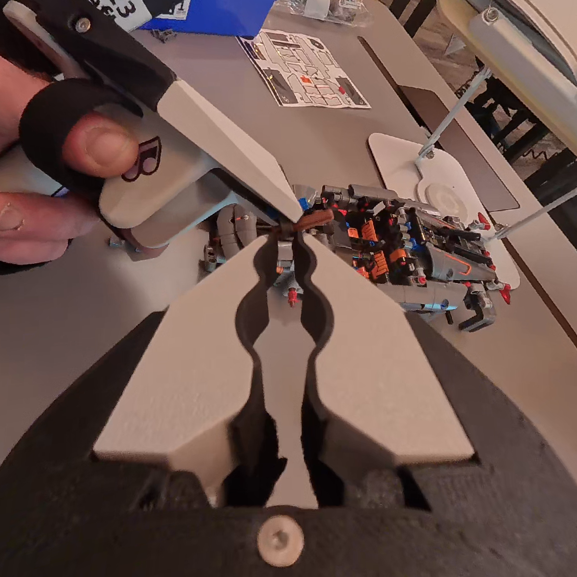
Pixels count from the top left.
Pixel column 462, row 409 has a depth from the camera of 0.072 metres.
Comparing pixel column 234, row 374 with pixel column 569, row 171, the object at greater depth is pixel column 569, row 171.
Measured from the camera, the closer of pixel column 38, row 361 and pixel column 237, row 129 is pixel column 237, row 129.
Measured from the camera, the closer of pixel column 107, row 414 and pixel column 501, row 27 is pixel column 107, row 414.
Pixel column 234, row 374 lies at a distance from pixel column 462, row 409 of about 0.043 metres.
